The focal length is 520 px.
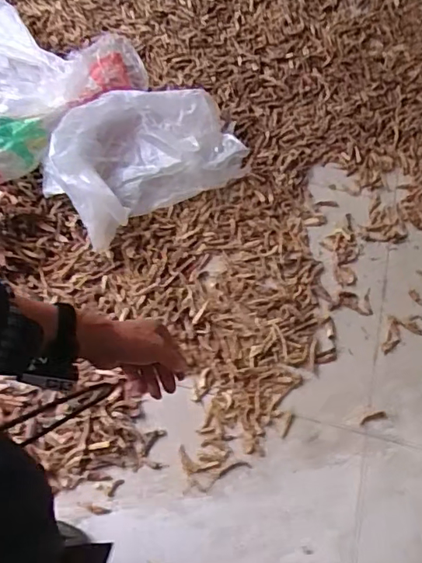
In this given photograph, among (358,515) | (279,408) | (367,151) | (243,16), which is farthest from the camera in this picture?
(243,16)

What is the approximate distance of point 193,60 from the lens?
1.809 m

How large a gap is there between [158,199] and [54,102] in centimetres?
46.1

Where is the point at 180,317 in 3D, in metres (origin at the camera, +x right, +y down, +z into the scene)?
(-0.082, 0.098, 1.440)

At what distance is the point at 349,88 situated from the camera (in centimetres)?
184.5

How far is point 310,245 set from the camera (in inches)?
62.73

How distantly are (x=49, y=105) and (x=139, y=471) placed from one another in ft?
3.595

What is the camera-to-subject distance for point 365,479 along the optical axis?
4.320ft

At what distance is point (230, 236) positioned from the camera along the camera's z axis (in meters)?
1.575

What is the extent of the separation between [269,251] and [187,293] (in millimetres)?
284

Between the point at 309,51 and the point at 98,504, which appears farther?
the point at 309,51

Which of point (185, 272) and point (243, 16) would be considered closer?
point (185, 272)

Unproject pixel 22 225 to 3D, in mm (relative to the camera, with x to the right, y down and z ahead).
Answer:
(-516, -154, 1459)

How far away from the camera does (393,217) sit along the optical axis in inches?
65.03

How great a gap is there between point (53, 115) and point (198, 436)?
39.58 inches

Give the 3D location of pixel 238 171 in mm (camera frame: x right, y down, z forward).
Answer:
(85, -332, 1577)

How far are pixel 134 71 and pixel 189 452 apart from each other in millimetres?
1221

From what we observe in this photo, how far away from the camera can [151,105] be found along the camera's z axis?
1523 mm

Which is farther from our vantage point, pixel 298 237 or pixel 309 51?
pixel 309 51

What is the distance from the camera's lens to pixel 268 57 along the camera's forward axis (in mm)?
1861

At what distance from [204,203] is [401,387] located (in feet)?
2.551

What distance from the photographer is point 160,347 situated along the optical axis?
65.5 centimetres

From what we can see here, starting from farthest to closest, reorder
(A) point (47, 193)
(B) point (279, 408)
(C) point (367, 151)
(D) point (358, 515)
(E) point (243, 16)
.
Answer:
(E) point (243, 16), (C) point (367, 151), (A) point (47, 193), (B) point (279, 408), (D) point (358, 515)
